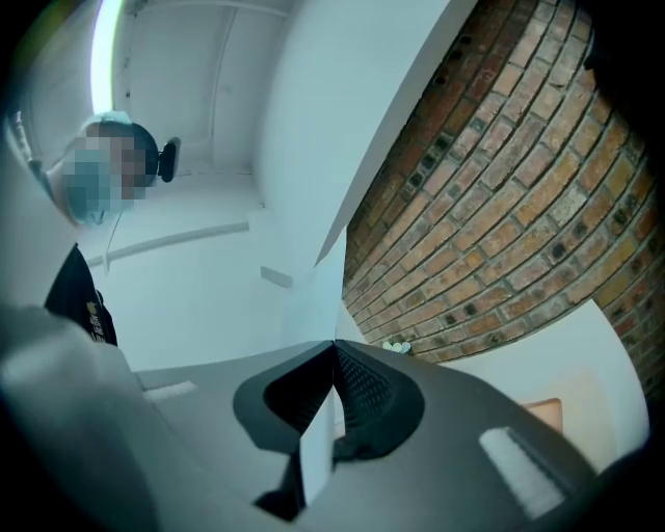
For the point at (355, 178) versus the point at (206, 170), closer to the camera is the point at (355, 178).
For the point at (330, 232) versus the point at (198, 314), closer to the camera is the point at (330, 232).
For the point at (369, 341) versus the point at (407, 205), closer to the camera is the point at (407, 205).
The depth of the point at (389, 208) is 54 centimeters.
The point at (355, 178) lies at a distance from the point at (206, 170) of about 184 centimeters.
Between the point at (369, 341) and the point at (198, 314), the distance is 100 centimeters.
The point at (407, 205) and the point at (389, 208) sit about 8 centimeters from each other.
